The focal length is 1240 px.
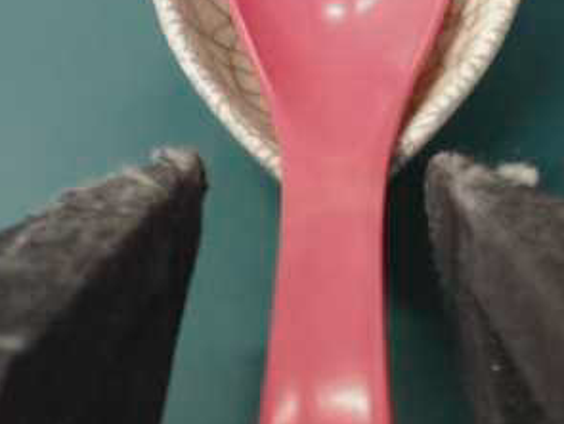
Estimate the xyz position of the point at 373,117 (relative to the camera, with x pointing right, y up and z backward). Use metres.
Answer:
(0.014, 0.014, -0.183)

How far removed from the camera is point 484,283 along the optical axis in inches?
5.01

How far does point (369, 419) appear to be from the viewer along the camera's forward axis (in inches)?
5.59

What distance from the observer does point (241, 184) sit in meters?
0.204

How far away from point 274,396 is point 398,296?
0.176ft

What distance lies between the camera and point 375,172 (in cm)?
17.1

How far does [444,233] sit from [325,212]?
20 millimetres

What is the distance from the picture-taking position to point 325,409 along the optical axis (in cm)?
14.3

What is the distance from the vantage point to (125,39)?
218 millimetres

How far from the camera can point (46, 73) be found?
8.42 inches

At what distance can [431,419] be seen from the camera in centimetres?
18.5

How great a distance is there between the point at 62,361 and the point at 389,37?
113mm

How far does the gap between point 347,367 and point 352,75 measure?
2.47 inches

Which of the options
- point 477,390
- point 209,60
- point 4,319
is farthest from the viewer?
point 209,60

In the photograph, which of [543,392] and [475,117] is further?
[475,117]

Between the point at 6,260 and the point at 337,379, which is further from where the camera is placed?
the point at 337,379

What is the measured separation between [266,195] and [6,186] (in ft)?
0.137

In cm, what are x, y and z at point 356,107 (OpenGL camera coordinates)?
(1.1, 1.6, -18.7)

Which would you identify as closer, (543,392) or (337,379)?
(543,392)

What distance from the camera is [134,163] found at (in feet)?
0.675

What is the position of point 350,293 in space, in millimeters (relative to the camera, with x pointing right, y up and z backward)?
(8, -10, -153)

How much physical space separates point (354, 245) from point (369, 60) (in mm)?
48

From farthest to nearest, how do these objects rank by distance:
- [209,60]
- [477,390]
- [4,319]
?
[209,60], [477,390], [4,319]
